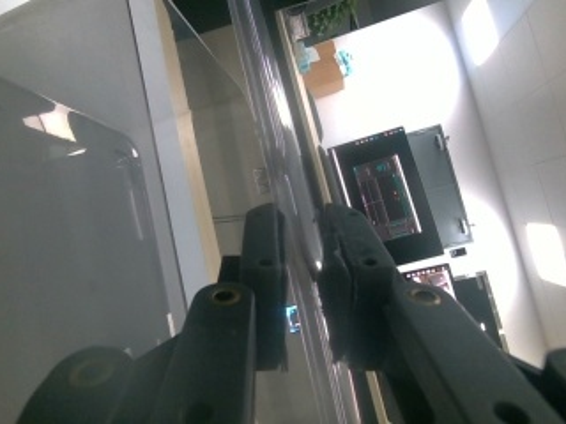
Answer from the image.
> I need the actual distance from the box wall near (27,219) to the surface at (536,87), not the on-screen one.
3.66 m
> I need the actual distance from the surface at (43,135) to the surface at (458,124), not the on-screen one.
4.22 m
> I need the actual distance from the surface at (487,124) to the surface at (492,234), not the on-screen one.
1.07 m
> I need the actual distance from the surface at (490,214) to the surface at (154,306), not the on-screen one.
4.14 m
> Please report the distance between the lens and the surface at (487,124).
3.82 m
